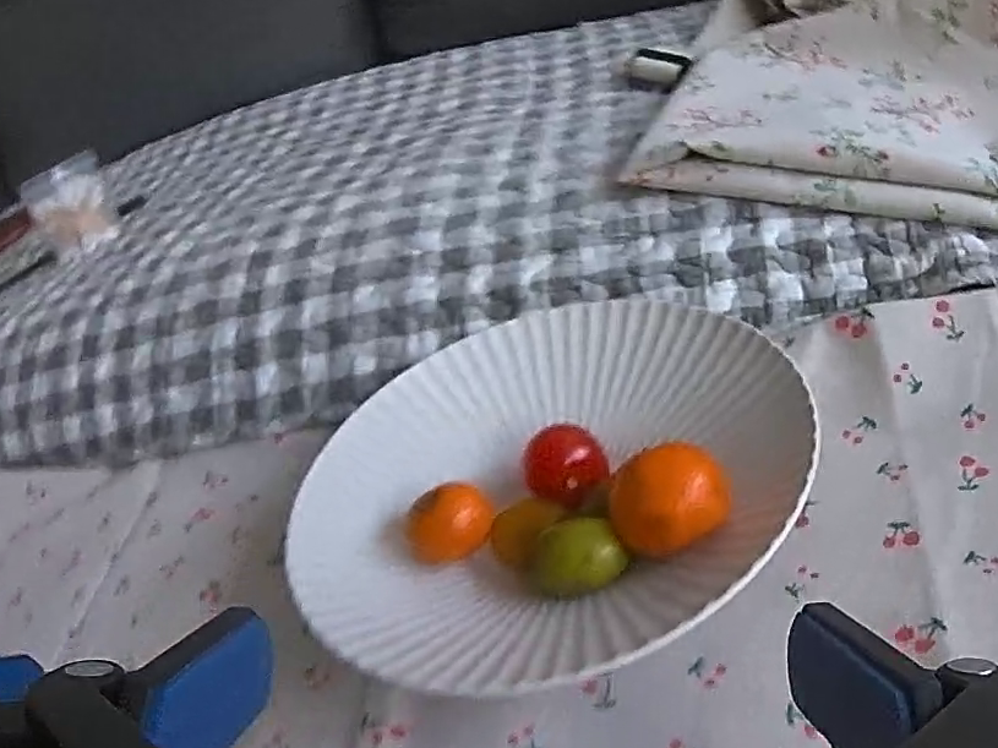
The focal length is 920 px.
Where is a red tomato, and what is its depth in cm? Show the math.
Location: (561, 460)
Opposite edges: (531, 491), (593, 437)
Size in the image = √((593 - 531)² + (491 - 437)²) = 82 px
True size ≈ 3.2 cm
Distance = focal length × true size / size in the image = 920 × 3.2 / 82 = 35.9 cm
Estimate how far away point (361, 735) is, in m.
0.318
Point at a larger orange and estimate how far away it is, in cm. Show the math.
Location: (669, 493)
Opposite edges: (614, 529), (721, 465)
Size in the image = √((721 - 614)² + (529 - 465)²) = 125 px
True size ≈ 4.3 cm
Distance = focal length × true size / size in the image = 920 × 4.3 / 125 = 31.6 cm
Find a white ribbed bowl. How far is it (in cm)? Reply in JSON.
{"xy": [636, 372], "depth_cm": 40.4}
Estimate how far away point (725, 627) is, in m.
0.313
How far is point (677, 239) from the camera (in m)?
0.444
